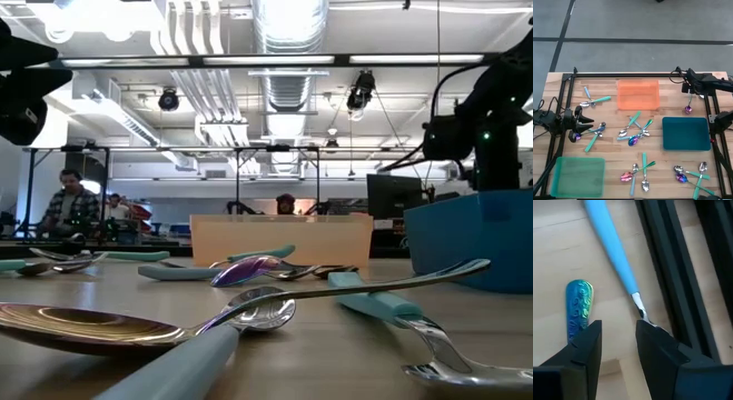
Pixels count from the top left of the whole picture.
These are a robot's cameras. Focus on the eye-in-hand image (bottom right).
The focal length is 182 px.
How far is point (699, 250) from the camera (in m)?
0.156
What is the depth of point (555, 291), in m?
0.138
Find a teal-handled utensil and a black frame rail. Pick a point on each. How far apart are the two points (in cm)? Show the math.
Teal-handled utensil: pixel (610, 247), depth ~ 14.4 cm
Black frame rail: pixel (690, 272), depth ~ 14.1 cm
Gap in the image plane ~ 6.6 cm
Depth gap = 14.4 - 14.1 = 0.3 cm
Straight-line distance = sqrt(gap in the image plane**2 + depth gap**2) = sqrt(6.6**2 + 0.3**2) = 6.6 cm
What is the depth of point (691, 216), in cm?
15.9
